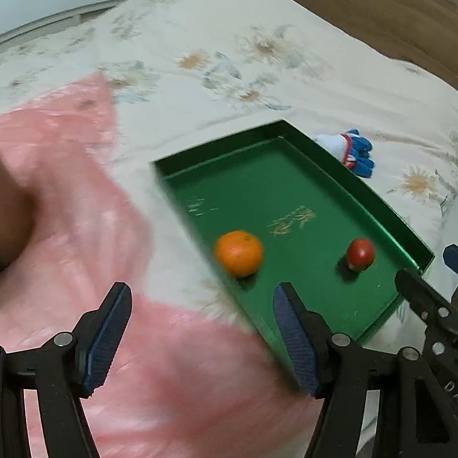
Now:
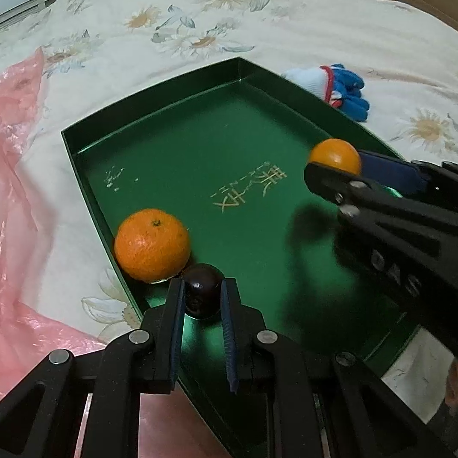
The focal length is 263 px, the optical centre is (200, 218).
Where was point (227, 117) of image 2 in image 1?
[274, 168]
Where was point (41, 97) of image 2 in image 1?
[113, 123]
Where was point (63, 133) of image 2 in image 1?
[153, 163]
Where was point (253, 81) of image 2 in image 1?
[291, 140]
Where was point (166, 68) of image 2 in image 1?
[223, 117]
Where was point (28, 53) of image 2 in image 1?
[81, 71]
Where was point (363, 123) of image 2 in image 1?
[368, 180]
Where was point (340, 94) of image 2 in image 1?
[354, 158]
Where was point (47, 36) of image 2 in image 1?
[97, 58]
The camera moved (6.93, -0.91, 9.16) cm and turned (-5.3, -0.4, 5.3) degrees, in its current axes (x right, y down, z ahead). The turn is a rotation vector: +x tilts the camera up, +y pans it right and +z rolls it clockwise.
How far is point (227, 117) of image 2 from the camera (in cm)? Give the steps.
Same point in image 1: (274, 168)
Lens distortion: too large to triangulate
Estimated depth ≈ 24.9 cm
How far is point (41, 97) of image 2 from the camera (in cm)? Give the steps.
Same point in image 1: (113, 123)
Lens distortion: too large to triangulate
Estimated depth ≈ 29.6 cm
